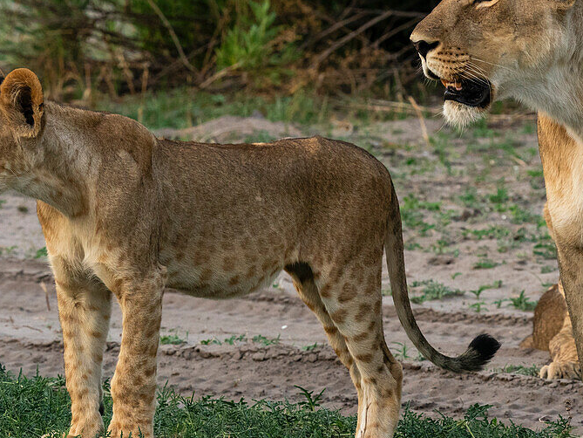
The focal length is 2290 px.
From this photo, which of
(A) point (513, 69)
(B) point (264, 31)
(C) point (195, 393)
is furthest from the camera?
(B) point (264, 31)

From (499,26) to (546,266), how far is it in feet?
20.5

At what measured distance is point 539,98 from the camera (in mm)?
8057

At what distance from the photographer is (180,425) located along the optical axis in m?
8.60

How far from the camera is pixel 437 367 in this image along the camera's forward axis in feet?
35.8

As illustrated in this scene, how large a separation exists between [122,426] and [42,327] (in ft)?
14.1

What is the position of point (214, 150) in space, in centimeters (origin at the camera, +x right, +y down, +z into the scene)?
(-30, -27, 889)

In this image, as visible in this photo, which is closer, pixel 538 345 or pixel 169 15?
pixel 538 345

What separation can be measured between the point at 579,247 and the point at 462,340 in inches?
132

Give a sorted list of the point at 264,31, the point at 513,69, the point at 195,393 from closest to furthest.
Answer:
the point at 513,69 < the point at 195,393 < the point at 264,31

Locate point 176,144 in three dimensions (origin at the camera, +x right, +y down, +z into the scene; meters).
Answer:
(-0.44, -0.29, 8.84)

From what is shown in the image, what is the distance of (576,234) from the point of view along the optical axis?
27.0 feet

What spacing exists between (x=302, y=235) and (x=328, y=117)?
498 inches

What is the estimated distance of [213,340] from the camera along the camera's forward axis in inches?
459

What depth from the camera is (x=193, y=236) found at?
334 inches

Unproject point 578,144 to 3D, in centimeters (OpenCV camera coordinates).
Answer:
(102, -26, 814)

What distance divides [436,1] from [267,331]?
38.4ft

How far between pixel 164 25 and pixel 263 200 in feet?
51.3

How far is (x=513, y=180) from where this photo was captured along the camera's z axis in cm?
1765

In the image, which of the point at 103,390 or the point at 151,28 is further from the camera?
the point at 151,28

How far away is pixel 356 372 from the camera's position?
8.86 m

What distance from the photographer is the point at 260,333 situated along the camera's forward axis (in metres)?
12.1
